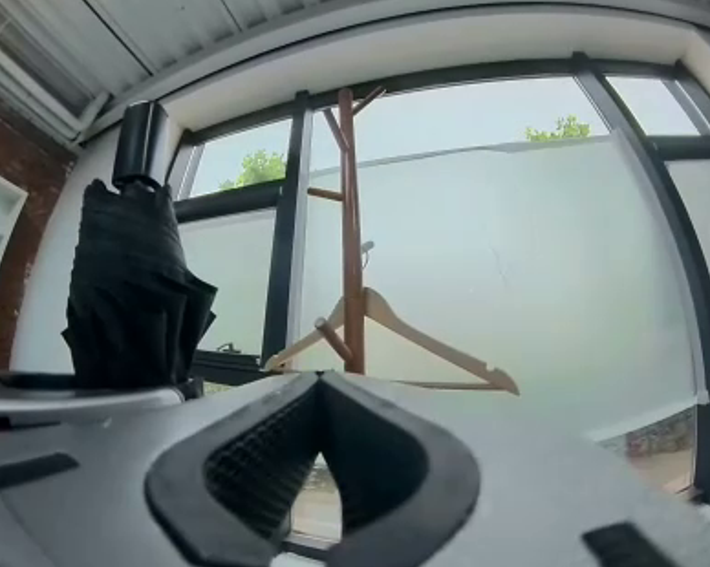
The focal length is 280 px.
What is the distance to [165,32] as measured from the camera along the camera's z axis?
1.004 meters

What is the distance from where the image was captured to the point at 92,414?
75 millimetres

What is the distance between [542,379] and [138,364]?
3.607 ft

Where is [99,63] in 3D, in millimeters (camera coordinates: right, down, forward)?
(-1809, -1502, 1056)

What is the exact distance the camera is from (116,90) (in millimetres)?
1311

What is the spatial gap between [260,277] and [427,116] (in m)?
1.171

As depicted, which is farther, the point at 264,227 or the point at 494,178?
the point at 264,227

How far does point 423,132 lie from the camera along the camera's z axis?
121.6 cm

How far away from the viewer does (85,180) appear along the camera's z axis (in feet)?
4.376

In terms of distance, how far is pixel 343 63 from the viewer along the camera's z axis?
3.880ft

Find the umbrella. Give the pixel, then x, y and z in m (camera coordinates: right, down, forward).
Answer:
[136, 273], at (-0.103, -0.001, 0.107)

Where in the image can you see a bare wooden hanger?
[396,324]

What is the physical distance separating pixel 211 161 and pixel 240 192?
20.81 inches

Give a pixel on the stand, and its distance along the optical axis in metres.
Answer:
(352, 236), 0.423 metres

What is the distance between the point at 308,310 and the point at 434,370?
1.730 ft

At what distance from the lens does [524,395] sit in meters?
0.869

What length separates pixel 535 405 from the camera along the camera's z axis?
33.55 inches

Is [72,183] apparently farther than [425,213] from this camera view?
Yes

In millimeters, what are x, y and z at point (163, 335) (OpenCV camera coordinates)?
(-88, 28, 112)
